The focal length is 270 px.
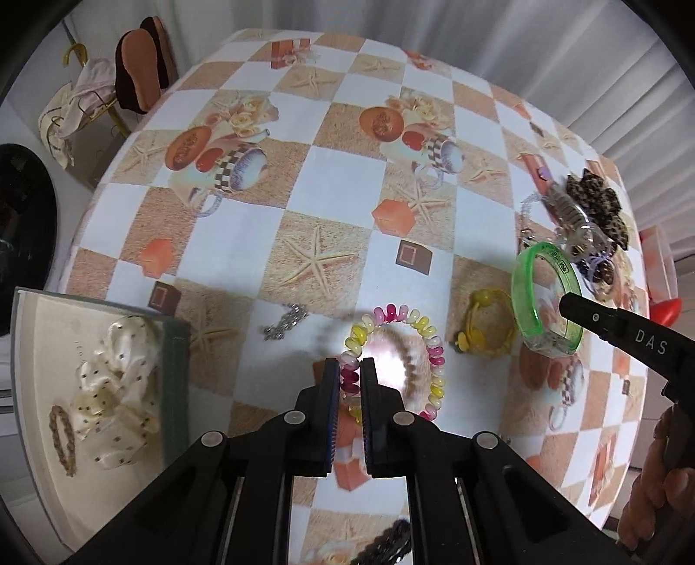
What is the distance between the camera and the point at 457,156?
8.45 inches

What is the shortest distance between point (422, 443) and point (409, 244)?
14.9cm

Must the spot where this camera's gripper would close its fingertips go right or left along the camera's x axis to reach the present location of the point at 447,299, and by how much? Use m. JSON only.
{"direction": "right", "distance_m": 0.069}

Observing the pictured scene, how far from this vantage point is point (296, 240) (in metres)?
0.176

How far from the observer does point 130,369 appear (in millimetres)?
113

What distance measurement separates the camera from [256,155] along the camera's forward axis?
0.185 m

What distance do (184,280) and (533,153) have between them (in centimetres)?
39.0

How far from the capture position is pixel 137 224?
0.521 feet

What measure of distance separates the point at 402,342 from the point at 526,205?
0.192 m

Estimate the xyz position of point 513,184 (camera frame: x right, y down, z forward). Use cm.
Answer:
(16.6, -11.4, 21.9)

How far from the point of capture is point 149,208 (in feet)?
0.534

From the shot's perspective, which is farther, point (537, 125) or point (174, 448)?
point (537, 125)

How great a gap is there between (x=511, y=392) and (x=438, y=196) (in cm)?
16.9

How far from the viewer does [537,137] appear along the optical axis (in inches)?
9.93

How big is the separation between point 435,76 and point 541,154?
0.562 feet

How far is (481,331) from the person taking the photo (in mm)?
180

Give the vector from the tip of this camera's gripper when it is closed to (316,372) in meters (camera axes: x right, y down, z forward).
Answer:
(-0.021, 0.012, 0.031)

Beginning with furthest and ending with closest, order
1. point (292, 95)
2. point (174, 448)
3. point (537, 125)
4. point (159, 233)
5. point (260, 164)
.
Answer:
point (537, 125), point (292, 95), point (260, 164), point (159, 233), point (174, 448)

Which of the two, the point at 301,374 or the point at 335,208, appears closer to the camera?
the point at 301,374

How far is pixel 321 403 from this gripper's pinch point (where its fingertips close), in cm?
5.0

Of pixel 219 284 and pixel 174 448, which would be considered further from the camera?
pixel 219 284

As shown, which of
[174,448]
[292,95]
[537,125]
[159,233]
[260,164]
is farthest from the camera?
[537,125]

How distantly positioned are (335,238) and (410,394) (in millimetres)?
115

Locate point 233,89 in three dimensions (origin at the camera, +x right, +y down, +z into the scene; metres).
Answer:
(-0.122, -0.217, 0.198)

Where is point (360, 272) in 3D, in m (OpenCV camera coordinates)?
(0.007, -0.016, 0.177)

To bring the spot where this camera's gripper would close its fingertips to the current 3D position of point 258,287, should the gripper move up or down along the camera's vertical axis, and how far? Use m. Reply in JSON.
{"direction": "up", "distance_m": 0.041}

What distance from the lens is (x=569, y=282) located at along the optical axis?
145mm
